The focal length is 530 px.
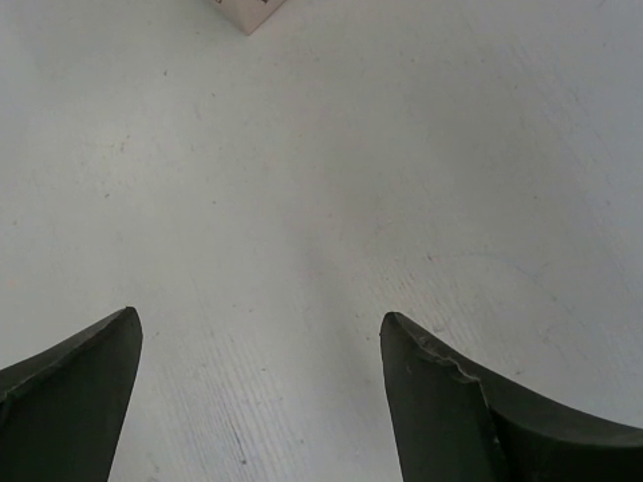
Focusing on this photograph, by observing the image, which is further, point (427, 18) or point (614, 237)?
point (427, 18)

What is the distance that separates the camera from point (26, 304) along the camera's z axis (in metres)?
0.319

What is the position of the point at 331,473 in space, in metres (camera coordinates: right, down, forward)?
(0.005, 0.128, 0.282)

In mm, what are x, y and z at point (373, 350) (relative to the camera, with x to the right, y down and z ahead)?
(28, 61, 295)

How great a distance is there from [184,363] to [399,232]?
0.148 m

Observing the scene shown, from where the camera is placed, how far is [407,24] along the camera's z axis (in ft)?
1.099

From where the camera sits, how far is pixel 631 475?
4.7 centimetres

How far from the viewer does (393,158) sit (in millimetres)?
317

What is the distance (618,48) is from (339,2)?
167 millimetres

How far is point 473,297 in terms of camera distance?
0.296 m

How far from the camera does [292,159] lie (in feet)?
1.060

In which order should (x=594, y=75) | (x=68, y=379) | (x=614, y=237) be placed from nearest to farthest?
(x=68, y=379) → (x=614, y=237) → (x=594, y=75)

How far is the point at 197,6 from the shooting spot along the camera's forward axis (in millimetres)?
352

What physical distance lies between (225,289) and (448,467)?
0.232 meters

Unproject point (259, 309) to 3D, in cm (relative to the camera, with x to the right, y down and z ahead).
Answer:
(-3.7, 4.1, 30.5)

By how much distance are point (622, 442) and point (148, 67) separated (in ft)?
1.151

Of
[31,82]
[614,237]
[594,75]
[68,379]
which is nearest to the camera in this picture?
[68,379]

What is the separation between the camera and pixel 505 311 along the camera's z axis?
29.3 cm

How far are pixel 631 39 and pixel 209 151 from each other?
25.6cm

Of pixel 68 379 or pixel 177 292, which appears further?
pixel 177 292

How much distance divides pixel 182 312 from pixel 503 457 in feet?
0.860

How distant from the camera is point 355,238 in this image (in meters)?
0.309
